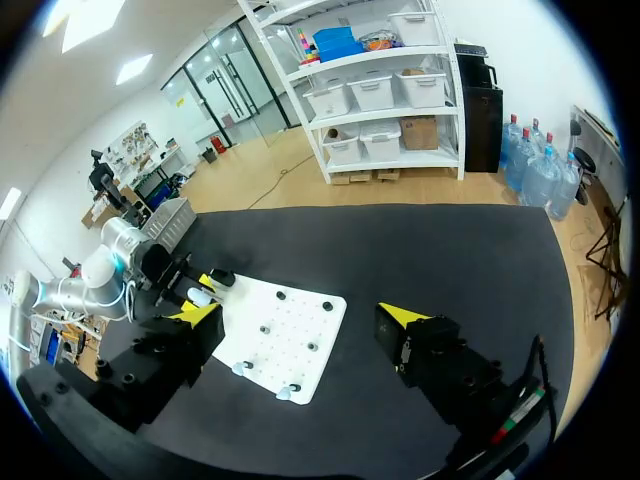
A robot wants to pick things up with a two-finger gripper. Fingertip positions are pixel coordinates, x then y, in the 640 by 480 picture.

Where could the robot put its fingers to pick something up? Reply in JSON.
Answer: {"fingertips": [[245, 350], [248, 388]]}

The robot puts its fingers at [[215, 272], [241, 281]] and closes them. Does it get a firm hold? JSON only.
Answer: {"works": true}

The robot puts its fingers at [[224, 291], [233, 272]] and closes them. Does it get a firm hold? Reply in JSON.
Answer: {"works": true}

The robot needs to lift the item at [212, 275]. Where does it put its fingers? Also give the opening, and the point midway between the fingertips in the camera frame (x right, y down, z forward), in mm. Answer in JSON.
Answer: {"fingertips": [[223, 265], [229, 297]], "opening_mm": 88, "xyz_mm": [-156, 91, 382]}

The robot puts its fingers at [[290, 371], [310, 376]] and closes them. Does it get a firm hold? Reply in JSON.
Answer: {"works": false, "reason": "misses"}

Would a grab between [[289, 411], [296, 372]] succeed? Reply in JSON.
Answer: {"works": true}

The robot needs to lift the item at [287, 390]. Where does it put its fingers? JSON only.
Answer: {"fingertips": [[281, 387], [305, 395]]}

